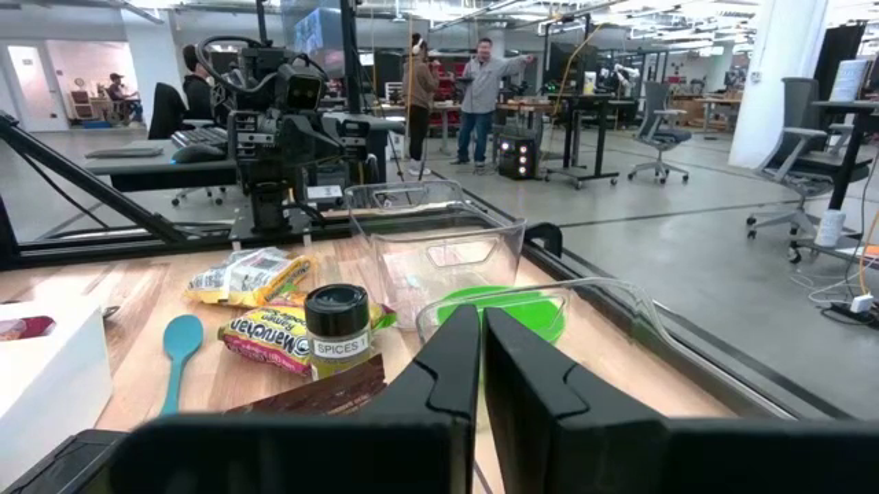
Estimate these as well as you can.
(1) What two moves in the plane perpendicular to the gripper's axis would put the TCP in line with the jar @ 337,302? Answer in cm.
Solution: 8.1 centimeters to the left and 8.6 centimeters down.
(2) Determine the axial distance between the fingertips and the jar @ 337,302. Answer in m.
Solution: Around 0.177 meters.
